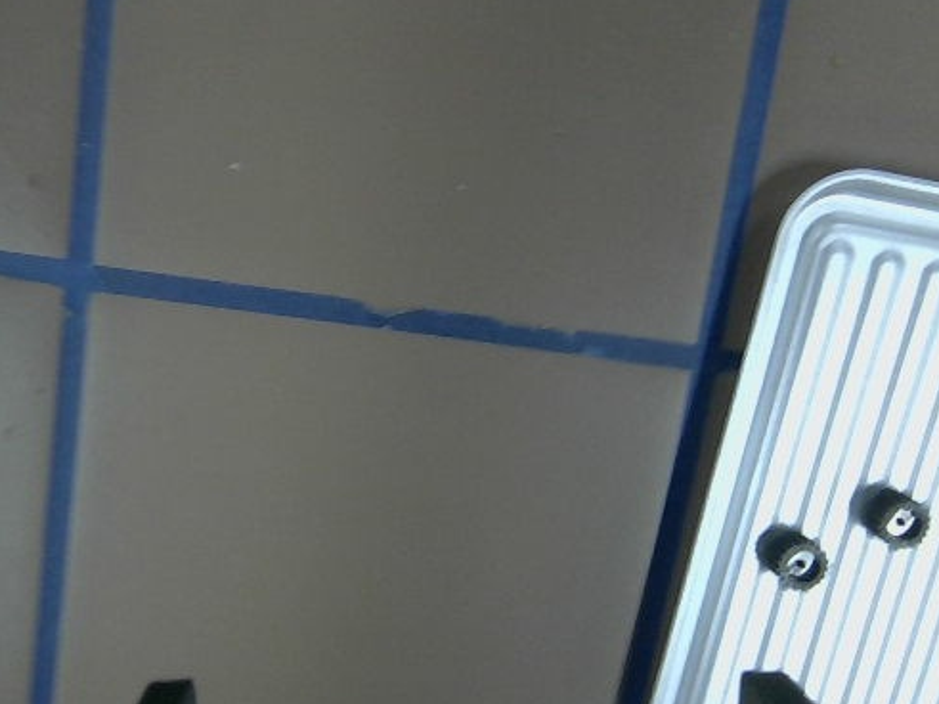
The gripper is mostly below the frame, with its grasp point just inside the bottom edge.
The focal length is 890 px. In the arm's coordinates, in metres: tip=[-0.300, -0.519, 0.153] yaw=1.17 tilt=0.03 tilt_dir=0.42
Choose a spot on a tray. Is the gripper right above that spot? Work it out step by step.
Tray: pixel (911, 337)
Spot straight below the gripper: (417, 465)
Offset right in the image ≈ 0.187 m
Offset up in the image ≈ 0.043 m
Image right, in the arm's axes = (cos(yaw), sin(yaw)) = (cos(1.17), sin(1.17)) = (0.390, 0.921)
Image up, in the arm's axes = (-sin(yaw), cos(yaw)) = (-0.921, 0.390)
Move = offset right · image right + offset up · image up = 0.187 · (0.390, 0.921) + 0.043 · (-0.921, 0.390) = (0.033, 0.189) m
Target = tip + move = (-0.300, -0.519) + (0.033, 0.189) = (-0.267, -0.330) m
Distance to move = √(0.033² + 0.189²) = 0.192 m
Lined up (within 0.02 m)? 0.192 ≥ 0.02, so no
